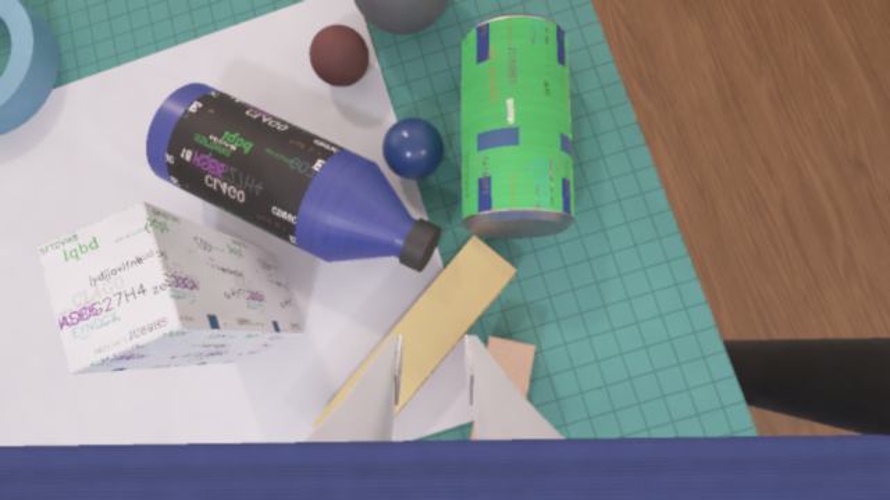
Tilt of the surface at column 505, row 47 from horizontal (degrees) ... 10°
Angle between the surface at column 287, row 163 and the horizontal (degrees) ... 11°
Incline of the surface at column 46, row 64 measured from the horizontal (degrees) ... 90°
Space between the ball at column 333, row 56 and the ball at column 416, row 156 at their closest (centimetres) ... 4.4 centimeters
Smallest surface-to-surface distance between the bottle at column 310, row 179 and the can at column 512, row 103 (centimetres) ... 1.3 centimeters
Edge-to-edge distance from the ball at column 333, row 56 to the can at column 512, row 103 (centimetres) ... 6.3 centimeters
